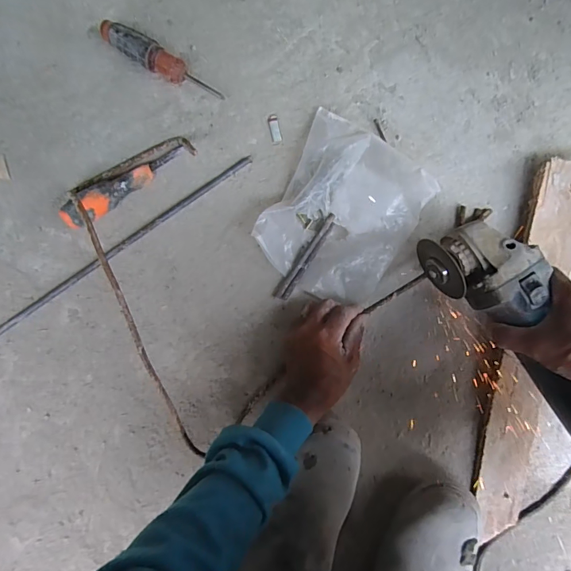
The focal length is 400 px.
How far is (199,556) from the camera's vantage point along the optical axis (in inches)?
11.78

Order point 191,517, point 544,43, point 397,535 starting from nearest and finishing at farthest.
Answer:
point 191,517 → point 397,535 → point 544,43

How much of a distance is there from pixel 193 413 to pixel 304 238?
252 millimetres

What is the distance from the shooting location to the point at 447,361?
0.489m

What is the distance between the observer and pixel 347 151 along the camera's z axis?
0.454m

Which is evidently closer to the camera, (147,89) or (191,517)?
(191,517)

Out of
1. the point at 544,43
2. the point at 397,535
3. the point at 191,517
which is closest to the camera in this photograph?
the point at 191,517

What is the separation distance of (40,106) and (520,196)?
23.40 inches

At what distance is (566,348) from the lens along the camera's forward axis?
34.6cm

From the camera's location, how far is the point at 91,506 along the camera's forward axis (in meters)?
0.474

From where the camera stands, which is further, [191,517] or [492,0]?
[492,0]

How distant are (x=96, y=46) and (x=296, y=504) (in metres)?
0.578

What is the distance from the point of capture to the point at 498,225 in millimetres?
493

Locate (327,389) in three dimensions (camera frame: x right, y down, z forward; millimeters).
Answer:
(43, 108, 414)

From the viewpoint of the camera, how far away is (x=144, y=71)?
48.0 cm

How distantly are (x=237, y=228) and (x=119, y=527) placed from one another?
383mm

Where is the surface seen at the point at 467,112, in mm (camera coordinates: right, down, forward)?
(225, -213, 491)

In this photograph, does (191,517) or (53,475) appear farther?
(53,475)

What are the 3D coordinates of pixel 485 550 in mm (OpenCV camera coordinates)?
(241, 318, 477)

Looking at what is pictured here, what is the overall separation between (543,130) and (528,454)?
396 mm

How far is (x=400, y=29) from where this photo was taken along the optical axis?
490 millimetres

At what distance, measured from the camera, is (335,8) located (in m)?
0.487

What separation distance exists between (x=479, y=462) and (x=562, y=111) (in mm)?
444
